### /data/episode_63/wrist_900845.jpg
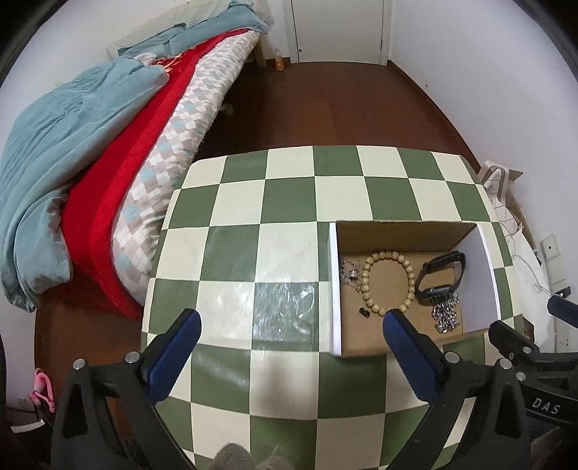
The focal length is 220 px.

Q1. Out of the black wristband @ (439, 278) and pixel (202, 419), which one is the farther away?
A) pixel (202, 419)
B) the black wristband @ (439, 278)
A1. B

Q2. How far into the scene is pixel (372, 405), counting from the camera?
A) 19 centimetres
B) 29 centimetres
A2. A

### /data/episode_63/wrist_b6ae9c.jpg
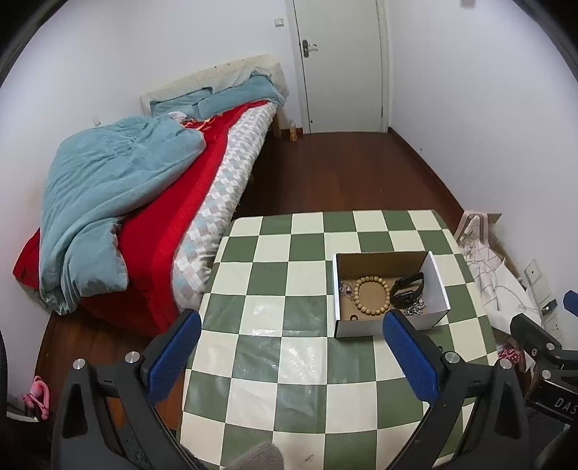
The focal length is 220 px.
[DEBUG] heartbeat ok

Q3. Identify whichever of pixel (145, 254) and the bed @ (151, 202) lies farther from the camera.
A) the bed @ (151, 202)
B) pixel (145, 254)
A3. A

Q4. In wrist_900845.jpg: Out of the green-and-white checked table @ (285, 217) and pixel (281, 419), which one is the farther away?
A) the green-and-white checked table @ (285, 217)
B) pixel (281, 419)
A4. A

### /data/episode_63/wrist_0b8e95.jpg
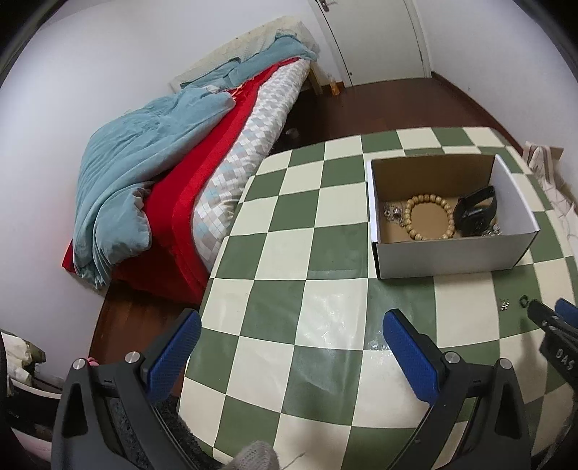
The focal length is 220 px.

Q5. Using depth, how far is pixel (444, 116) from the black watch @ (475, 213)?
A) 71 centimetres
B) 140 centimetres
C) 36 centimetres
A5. B

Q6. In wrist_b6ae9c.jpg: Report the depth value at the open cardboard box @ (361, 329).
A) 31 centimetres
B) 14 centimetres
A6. A

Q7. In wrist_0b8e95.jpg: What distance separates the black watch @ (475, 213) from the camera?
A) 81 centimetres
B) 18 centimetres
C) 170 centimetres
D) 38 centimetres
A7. B

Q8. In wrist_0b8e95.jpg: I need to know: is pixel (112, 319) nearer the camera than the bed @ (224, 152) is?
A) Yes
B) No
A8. B

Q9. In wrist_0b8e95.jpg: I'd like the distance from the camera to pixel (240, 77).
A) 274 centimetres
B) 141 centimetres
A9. B

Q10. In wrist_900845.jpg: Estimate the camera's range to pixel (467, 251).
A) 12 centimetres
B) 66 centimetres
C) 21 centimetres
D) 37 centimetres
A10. C

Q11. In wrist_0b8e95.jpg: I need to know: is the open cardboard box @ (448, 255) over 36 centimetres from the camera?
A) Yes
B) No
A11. B

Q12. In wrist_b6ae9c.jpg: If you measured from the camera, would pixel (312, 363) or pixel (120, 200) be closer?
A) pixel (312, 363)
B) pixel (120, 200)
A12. A

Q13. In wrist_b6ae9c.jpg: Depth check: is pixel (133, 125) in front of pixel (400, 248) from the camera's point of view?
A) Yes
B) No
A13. B

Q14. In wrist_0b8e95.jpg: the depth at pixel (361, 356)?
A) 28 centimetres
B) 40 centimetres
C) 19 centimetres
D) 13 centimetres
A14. C

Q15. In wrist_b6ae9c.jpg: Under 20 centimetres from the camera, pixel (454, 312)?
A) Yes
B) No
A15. B

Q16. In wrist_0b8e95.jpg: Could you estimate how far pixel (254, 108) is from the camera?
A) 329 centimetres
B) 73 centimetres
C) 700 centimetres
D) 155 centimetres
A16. B

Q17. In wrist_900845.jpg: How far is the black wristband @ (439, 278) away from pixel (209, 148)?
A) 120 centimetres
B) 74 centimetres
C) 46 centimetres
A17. A

